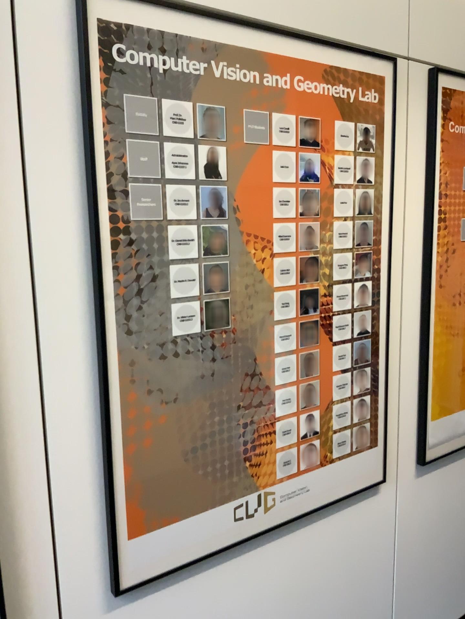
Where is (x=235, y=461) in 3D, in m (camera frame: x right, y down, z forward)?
(0.01, 0.41, 1.33)

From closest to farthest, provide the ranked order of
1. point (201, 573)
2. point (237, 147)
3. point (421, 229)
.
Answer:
point (237, 147) → point (201, 573) → point (421, 229)

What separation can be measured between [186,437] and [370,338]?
657 mm

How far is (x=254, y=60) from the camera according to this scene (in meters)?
1.23

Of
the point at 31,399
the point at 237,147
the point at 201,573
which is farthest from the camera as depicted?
the point at 201,573

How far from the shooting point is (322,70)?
53.1 inches

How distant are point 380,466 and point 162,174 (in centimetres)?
117

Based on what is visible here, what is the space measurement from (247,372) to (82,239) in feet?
1.74

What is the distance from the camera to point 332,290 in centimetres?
145

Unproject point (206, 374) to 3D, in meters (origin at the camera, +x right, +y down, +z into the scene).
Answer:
(-0.06, 0.17, 1.25)

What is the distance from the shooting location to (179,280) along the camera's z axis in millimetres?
1182

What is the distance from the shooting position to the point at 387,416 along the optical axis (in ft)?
5.47

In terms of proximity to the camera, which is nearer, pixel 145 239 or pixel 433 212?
pixel 145 239

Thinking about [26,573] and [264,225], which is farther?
[264,225]

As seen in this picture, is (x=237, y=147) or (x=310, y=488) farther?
(x=310, y=488)

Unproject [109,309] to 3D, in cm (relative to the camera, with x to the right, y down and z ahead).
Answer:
(-26, 1, 109)

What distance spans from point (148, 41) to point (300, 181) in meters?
0.50

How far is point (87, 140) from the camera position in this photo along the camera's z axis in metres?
1.04

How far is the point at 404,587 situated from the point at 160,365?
1.35 metres

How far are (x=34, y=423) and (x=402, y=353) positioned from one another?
1.14 metres

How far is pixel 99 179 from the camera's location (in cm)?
105

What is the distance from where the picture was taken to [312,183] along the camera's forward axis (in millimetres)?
1365

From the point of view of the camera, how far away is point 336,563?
1632 millimetres
